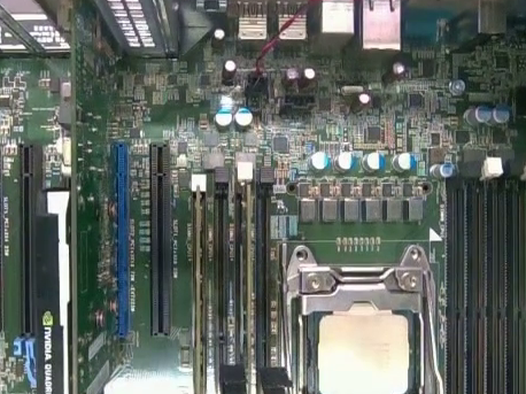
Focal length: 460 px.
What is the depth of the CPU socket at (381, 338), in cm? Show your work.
Actual size ≈ 7.2 cm
Opposite edges: (287, 338), (436, 338)
Apparent size = 436 - 287 = 149 px
Depth = focal length * actual size / apparent size = 460 * 7.2 / 149 = 22.2 cm
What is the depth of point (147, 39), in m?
0.20
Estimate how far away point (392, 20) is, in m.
0.19
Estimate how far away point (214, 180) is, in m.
0.20
